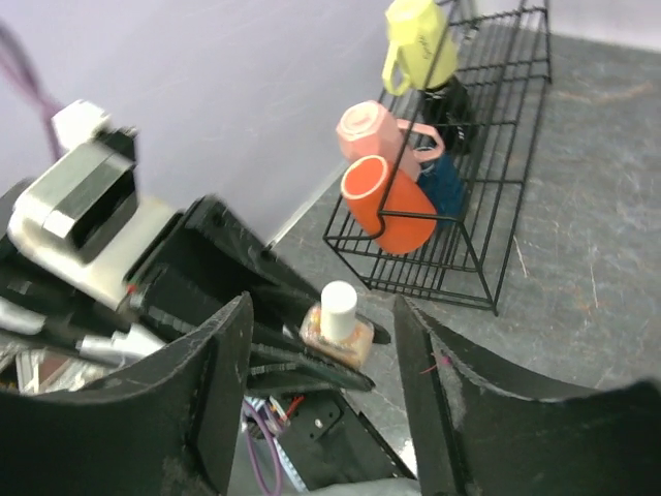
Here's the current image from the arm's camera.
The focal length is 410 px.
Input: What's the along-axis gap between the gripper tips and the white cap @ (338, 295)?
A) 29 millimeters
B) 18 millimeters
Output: B
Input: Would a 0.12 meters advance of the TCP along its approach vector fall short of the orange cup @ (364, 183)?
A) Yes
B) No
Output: A
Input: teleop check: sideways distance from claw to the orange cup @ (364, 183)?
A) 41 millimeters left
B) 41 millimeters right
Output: B
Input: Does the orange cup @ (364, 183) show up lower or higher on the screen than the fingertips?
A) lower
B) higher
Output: B
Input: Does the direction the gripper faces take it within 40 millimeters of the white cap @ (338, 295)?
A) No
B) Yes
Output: B
